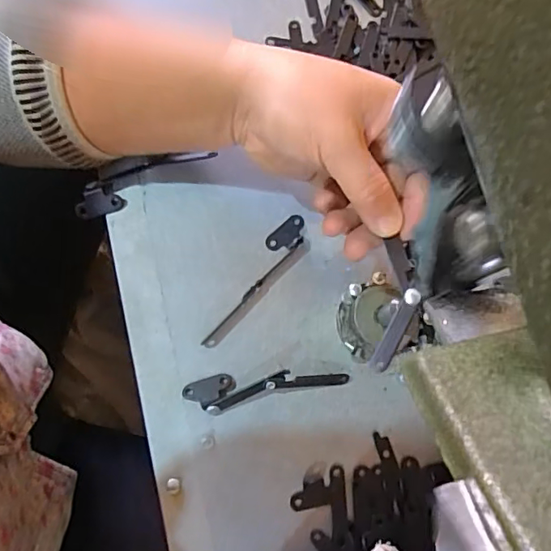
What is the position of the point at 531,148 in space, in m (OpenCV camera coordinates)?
(0.038, -0.019, 0.078)

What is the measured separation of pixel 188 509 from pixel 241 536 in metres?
0.034

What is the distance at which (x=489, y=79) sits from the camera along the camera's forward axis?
84 millimetres

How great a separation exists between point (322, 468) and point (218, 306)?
0.115 meters

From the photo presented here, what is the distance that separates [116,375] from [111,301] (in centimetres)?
8.8

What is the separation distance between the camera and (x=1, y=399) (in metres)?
0.345

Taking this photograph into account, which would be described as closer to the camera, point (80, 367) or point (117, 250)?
point (117, 250)

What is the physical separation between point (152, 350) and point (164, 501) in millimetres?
87

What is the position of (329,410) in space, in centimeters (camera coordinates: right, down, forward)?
(3.2, 8.1, 31.3)

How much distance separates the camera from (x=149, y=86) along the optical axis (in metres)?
0.278

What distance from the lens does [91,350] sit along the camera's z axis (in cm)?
60.0

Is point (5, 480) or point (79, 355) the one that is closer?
point (5, 480)

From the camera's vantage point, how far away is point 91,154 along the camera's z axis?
31.2 centimetres

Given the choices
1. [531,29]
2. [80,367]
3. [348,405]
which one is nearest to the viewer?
[531,29]

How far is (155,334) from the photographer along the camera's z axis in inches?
12.61

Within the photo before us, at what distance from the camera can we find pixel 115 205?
33.5 centimetres

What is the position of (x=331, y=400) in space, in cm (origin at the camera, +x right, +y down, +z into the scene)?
(3.3, 7.6, 31.4)

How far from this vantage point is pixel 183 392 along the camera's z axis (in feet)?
1.019

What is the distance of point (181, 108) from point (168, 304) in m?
0.115

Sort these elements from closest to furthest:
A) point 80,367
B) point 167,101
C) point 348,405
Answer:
point 167,101, point 348,405, point 80,367

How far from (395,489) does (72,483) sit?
0.260m

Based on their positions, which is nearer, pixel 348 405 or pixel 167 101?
pixel 167 101

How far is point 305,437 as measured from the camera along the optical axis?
310 mm
